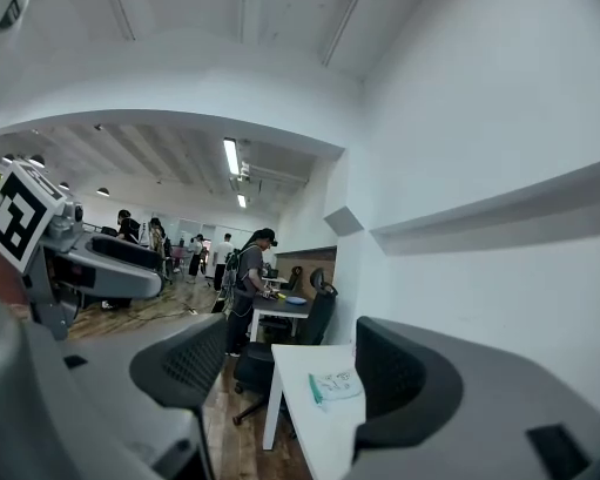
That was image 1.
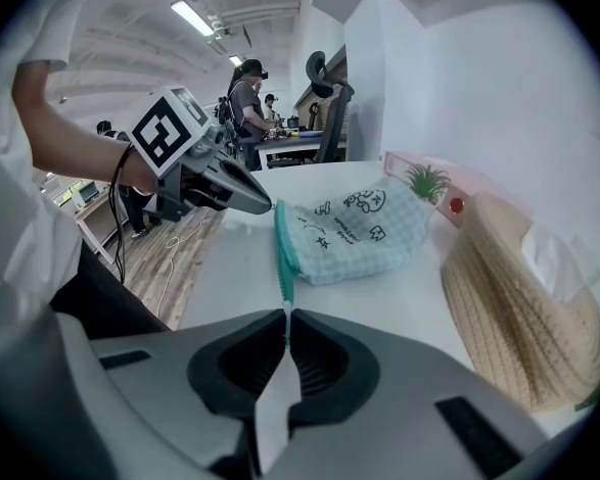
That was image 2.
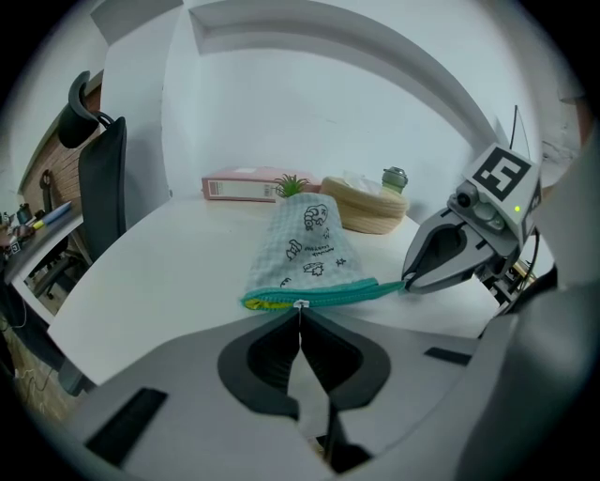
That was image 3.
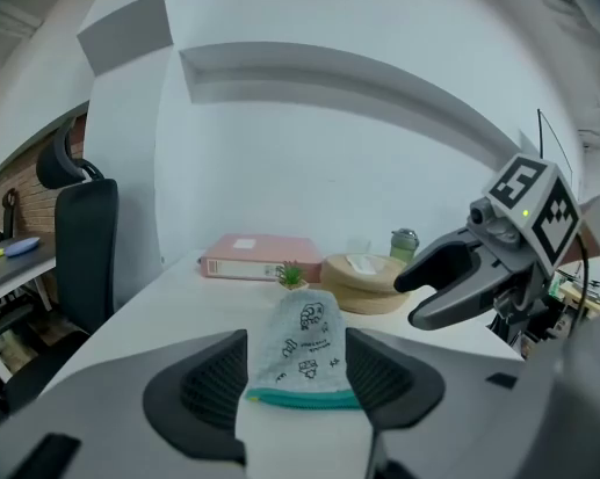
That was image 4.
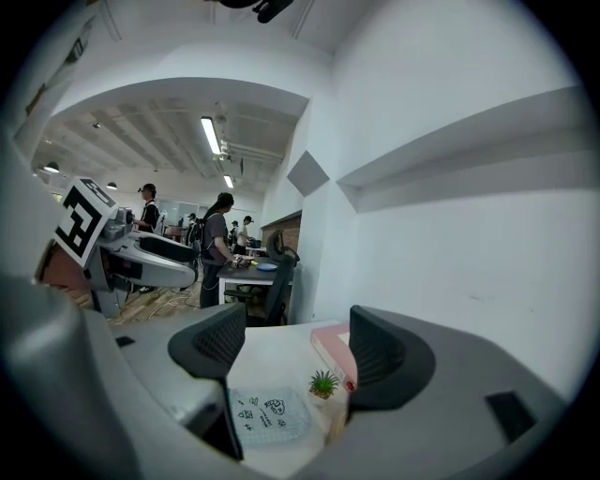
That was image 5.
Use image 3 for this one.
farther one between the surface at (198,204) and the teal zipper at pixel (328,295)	surface at (198,204)
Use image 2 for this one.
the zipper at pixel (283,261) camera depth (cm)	15.5
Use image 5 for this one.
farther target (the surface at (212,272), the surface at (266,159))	surface at (266,159)
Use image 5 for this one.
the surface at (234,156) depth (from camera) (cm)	282.7
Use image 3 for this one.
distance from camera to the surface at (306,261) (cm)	17.0
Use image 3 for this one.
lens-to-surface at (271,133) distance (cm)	49.0
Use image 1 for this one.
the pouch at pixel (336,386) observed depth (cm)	52.5
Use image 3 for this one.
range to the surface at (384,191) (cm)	30.5
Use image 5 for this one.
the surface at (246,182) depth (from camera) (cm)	436.4
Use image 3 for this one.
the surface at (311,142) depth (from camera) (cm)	52.8
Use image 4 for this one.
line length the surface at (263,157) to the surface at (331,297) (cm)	56.8
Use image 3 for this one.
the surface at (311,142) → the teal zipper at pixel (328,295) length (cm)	60.9
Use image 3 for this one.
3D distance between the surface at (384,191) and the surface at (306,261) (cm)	27.7
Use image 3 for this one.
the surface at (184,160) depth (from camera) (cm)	43.6
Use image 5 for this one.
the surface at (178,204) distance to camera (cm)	385.8
